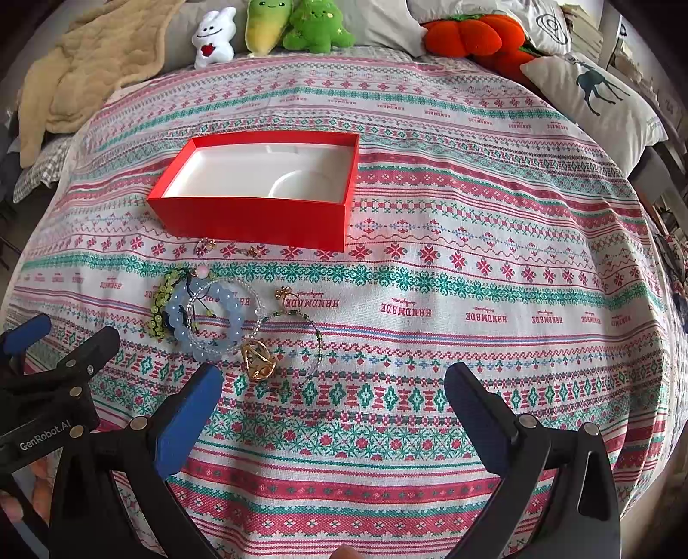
what is distance of the surface at (145, 152) to the camera
[inches] Just the number.
10.2

Which of the surface at (294, 254) and the surface at (150, 168) is at the front, depth-wise?
surface at (294, 254)

If you measured straight from the surface at (270, 359) to the surface at (145, 152) with a ruler, what would you get, in inches? Just the number.
13.3

I need to know: is the surface at (432, 269) nearer the camera than the surface at (440, 374) is? Write 1 for yes and 0 for no.
0

Checking: how far is the surface at (270, 359) from my camera right now, in inches? Just the number.
6.8

Depth to the surface at (465, 317), please. [inches] Just the number.
7.2

Checking: how far is the surface at (432, 269) from the surface at (294, 254), in inches? Just the number.
4.3

